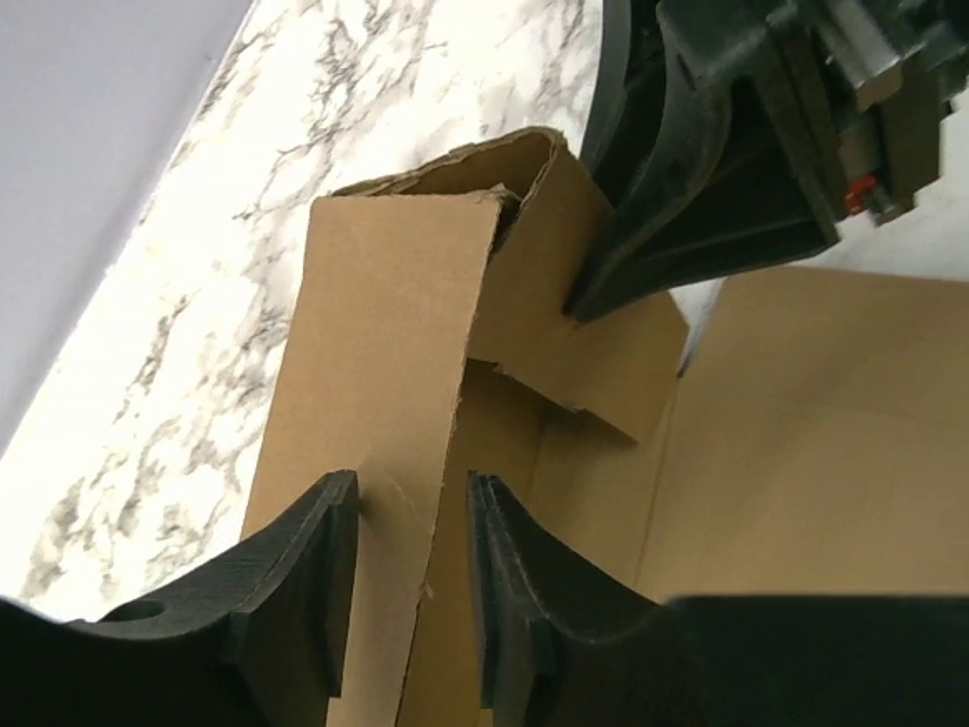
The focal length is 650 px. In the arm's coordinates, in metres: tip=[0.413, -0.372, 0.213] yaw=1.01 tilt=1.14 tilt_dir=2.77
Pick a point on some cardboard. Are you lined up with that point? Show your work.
Cardboard: pixel (793, 466)
Where the gripper would land, going straight down: (412, 489)
Gap right in the picture: about 0.100 m
Gap up in the picture: about 0.025 m
Picture right, in the arm's axes = (cos(yaw), sin(yaw)) = (cos(1.01), sin(1.01)) = (0.532, 0.847)
Picture up, in the arm's axes = (-sin(yaw), cos(yaw)) = (-0.847, 0.532)
Move = gap right * picture right + gap up * picture up = 0.100 * (0.532, 0.847) + 0.025 * (-0.847, 0.532) = (0.032, 0.098) m
Target = tip + move = (0.413, -0.372) + (0.032, 0.098) = (0.445, -0.274) m
Length of the move = sqrt(0.032^2 + 0.098^2) = 0.103 m
Lined up (within 0.02 m)? 0.103 >= 0.02, so no
